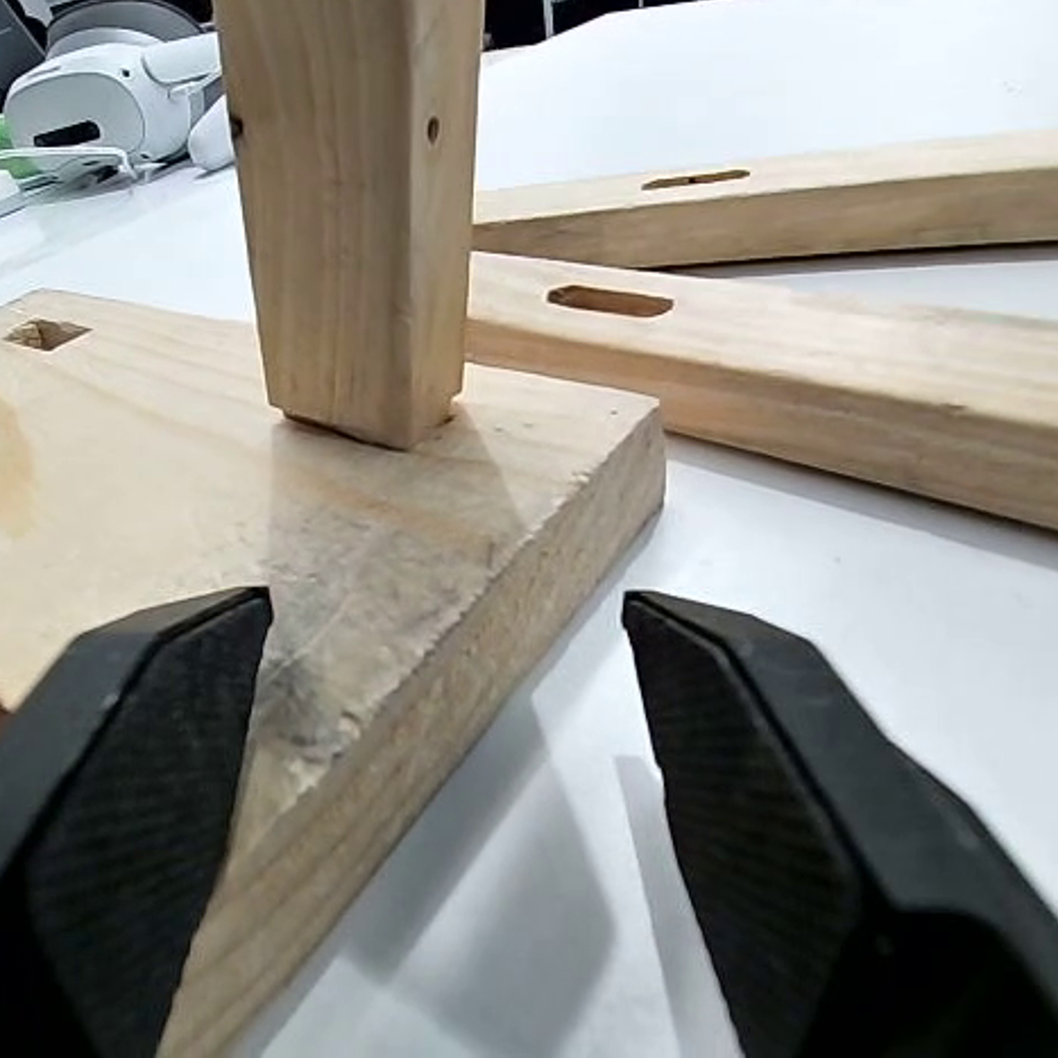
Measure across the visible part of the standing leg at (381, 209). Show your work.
Actual span ≈ 4.3 cm
Edge pixels: (241, 209), (472, 209)
Span in the image = 472 - 241 = 231 px
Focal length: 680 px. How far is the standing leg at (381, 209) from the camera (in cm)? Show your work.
Distance = focal length · actual span / span in the image = 680 · 4.3 / 231 = 12.7 cm
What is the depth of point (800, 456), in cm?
14.8
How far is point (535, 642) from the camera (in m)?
0.124
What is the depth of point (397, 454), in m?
0.129
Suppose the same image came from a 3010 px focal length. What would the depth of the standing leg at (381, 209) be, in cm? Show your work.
Distance = focal length · actual span / span in the image = 3010 · 4.3 / 231 = 56.0 cm
